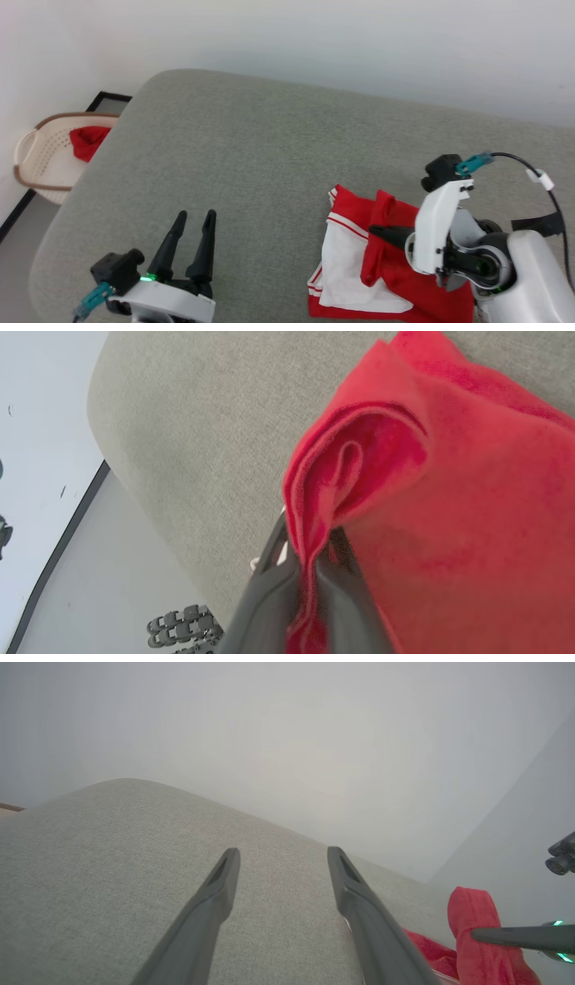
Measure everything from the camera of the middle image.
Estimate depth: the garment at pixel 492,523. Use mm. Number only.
149
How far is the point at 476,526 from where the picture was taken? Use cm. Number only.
15.1
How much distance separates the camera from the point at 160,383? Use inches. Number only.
13.6
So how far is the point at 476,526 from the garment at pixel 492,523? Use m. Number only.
0.007
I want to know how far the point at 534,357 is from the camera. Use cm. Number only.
16.0
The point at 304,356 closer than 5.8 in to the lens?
no
